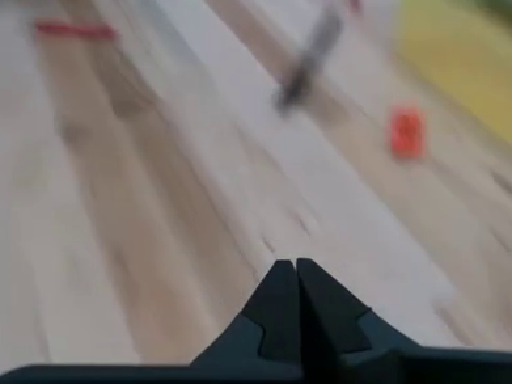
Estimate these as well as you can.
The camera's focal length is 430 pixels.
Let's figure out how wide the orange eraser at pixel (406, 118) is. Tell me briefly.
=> The true width of the orange eraser at pixel (406, 118) is 25 millimetres.
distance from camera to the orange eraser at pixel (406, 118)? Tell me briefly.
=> The orange eraser at pixel (406, 118) sits 319 millimetres from the camera.
